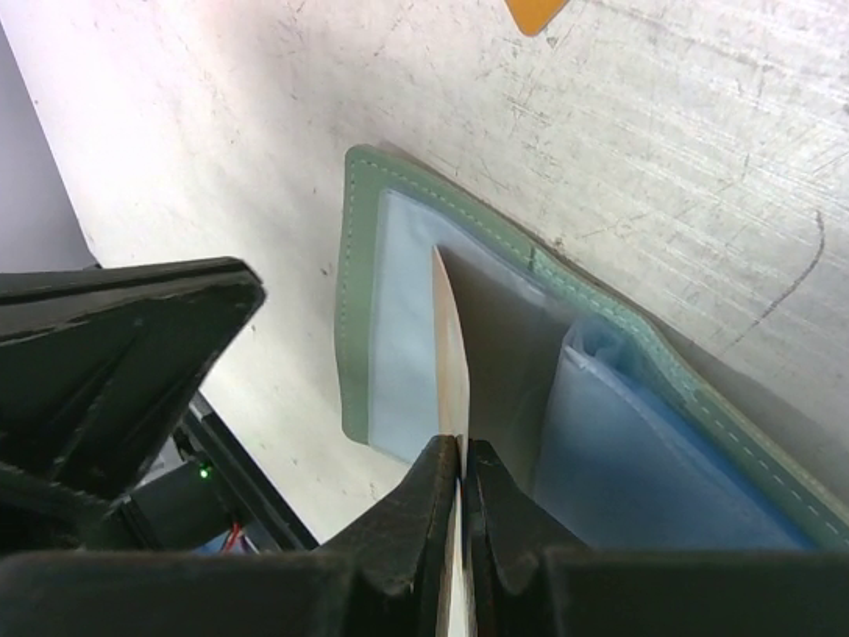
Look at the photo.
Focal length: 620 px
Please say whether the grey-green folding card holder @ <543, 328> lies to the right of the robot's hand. yes
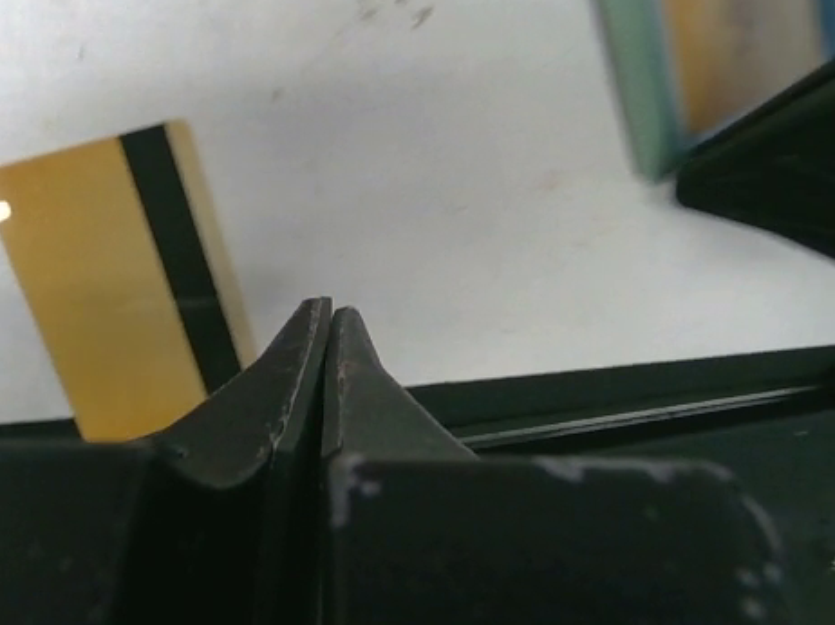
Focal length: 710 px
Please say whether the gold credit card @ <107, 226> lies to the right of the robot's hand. no
